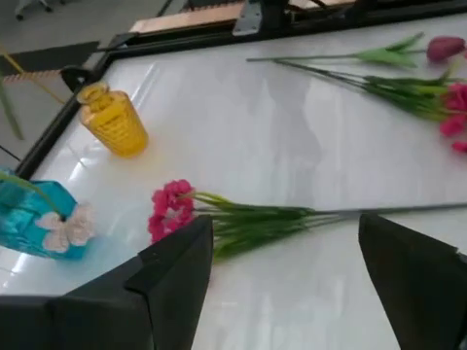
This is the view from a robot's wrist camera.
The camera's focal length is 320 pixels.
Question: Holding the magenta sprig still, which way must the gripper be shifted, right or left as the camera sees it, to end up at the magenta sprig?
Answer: Left.

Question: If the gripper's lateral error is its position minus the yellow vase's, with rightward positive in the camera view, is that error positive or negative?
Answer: Positive.

